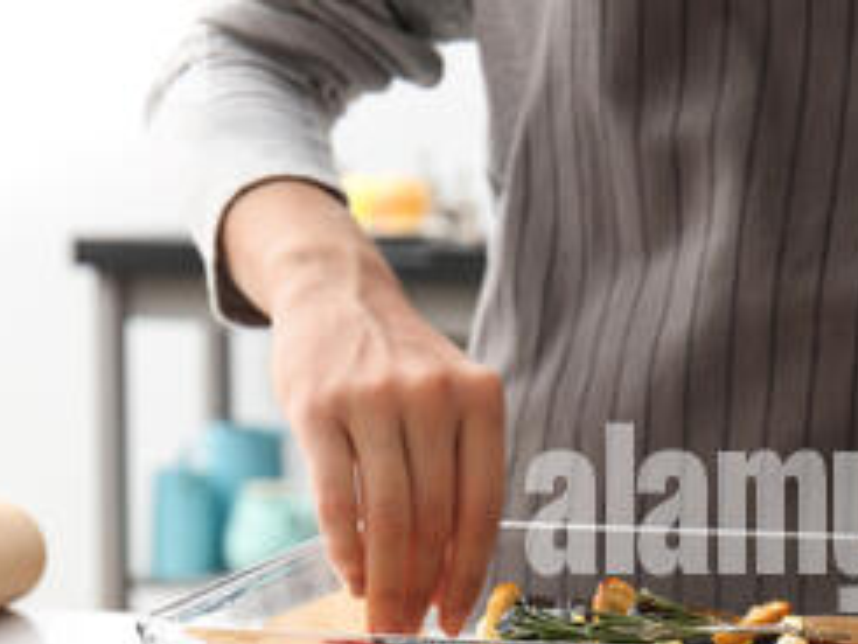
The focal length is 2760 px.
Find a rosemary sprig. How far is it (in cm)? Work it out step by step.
Location: (614, 624)
Opposite edges: (499, 624), (730, 624)
Size in the image = 730 - 499 = 231 px
Physical size ≈ 8.0 cm
Distance = focal length · physical size / size in the image = 2760 · 8.0 / 231 = 95.6 cm
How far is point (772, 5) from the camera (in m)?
1.181
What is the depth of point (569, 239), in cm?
125.6
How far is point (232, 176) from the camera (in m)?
1.156
